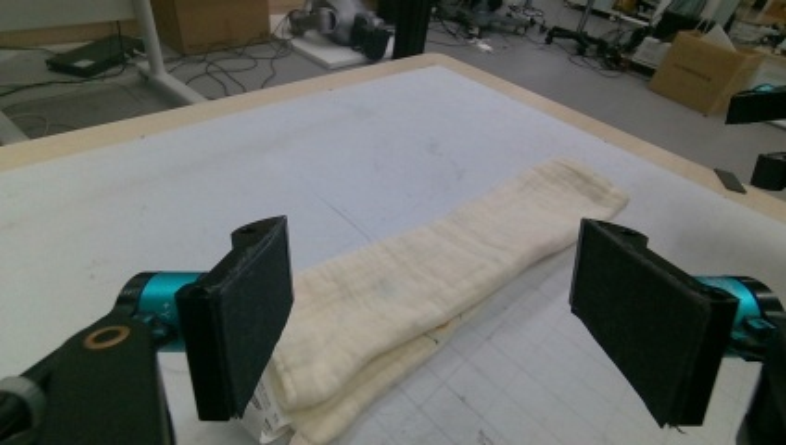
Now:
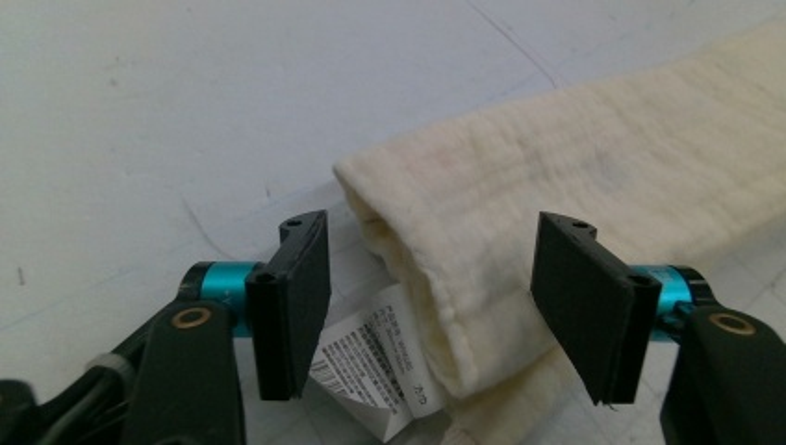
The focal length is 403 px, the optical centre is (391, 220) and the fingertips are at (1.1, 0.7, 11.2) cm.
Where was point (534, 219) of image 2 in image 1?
[343, 319]
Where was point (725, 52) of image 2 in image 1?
[460, 212]
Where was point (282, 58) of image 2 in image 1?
[201, 247]
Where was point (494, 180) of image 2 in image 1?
[319, 302]
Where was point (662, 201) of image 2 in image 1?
[410, 299]
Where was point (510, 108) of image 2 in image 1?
[330, 262]
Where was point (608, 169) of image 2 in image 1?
[386, 287]
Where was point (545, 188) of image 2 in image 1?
[350, 302]
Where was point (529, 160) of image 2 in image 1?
[340, 289]
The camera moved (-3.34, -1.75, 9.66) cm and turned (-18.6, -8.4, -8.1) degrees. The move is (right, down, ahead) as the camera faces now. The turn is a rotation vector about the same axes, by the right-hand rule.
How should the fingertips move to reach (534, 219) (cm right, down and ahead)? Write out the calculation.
Match in image 1: (343, 319)
Lens distortion: small
Without the rotation = (343, 319) rotated by (18.6, 8.4, 8.1) degrees = (399, 183)
Disparity in x = 399 - 534 = -135 px
Pixels from centre = 399 - 391 = 8 px
Depth = (focal length * move right - pixels from centre * move ahead) / disparity = (403 * (-3.34) - 8 * 9.66) / (-135) = (-1346.02 - 77.28) / (-135) = -1423.3 / (-135) = 10.5 cm
Right of the camera = (x - centre x) * depth / focal length = (534 - 391) * 10.5 / 403 = 3.7 cm
Down from the camera = (y - centre y) * depth / focal length = (219 - 220) * 10.5 / 403 = 0.0 cm
From the fingertips = (right, down, depth) - fingertips = (3.7, 0.0, 10.5) - (1.1, 0.7, 11.2) = (2.6, -0.7, -0.7) cm
Between the fingers? maybe
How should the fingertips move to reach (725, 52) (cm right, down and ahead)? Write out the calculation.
Match in image 1: (460, 212)
Lens distortion: small
Without the rotation = (460, 212) rotated by (18.6, 8.4, 8.1) degrees = (540, 88)
Disparity in x = 540 - 725 = -185 px
Pixels from centre = 540 - 391 = 149 px
Depth = (focal length * move right - pixels from centre * move ahead) / disparity = (403 * (-3.34) - 149 * 9.66) / (-185) = (-1346.02 - 1439.34) / (-185) = -2785.36 / (-185) = 15.1 cm
Right of the camera ~ 12.7 cm
Down from the camera ~ -6.4 cm
From the fingertips = (right, down, depth) - fingertips = (12.7, -6.4, 15.1) - (1.1, 0.7, 11.2) = (11.6, -7.1, 3.9) cm
Between the fingers? no
